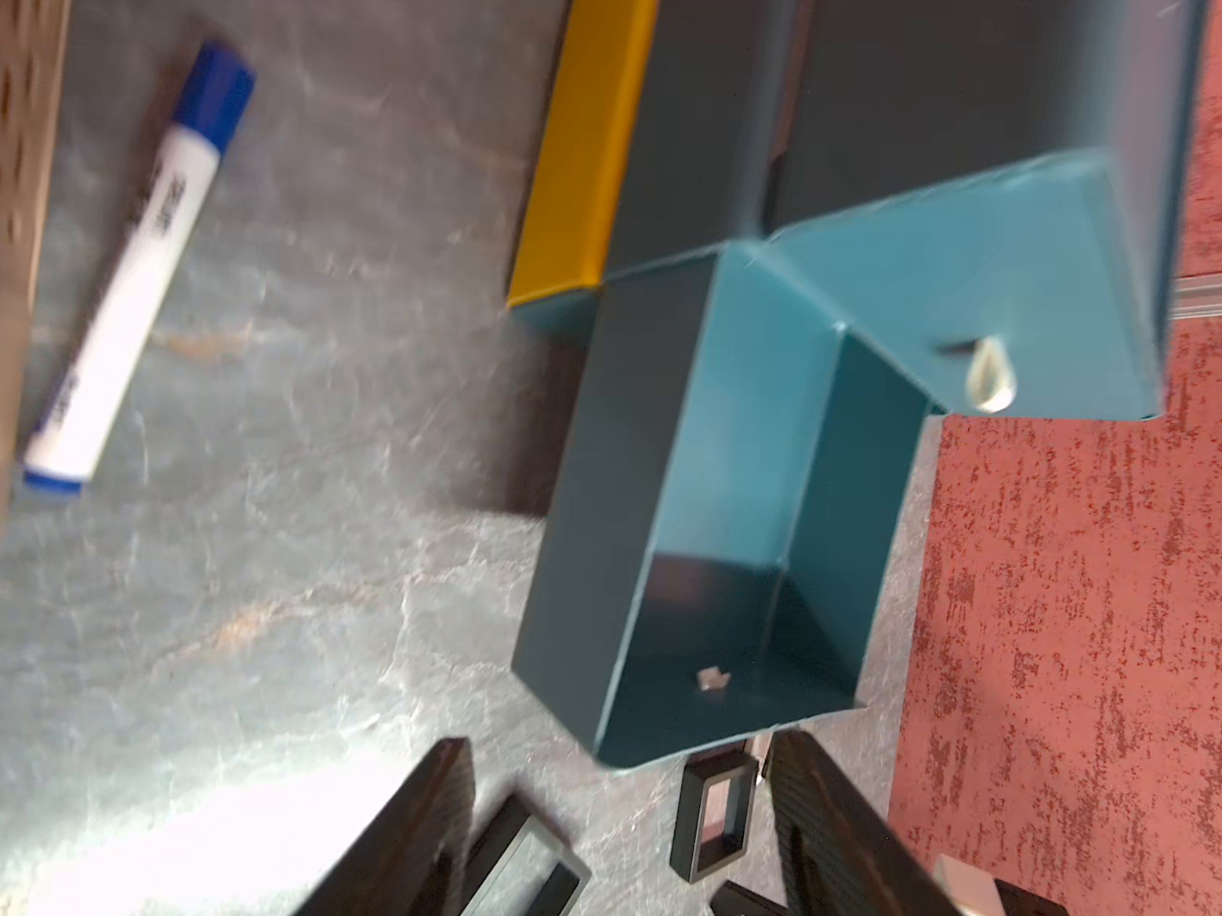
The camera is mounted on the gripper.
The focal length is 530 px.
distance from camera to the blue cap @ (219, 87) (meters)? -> Close to 0.176 meters.
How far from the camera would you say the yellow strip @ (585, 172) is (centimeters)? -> Around 22.4 centimeters.
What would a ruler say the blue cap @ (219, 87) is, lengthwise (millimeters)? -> 29 millimeters end to end.
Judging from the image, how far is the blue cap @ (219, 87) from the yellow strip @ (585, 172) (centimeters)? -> 12.8 centimeters or so.
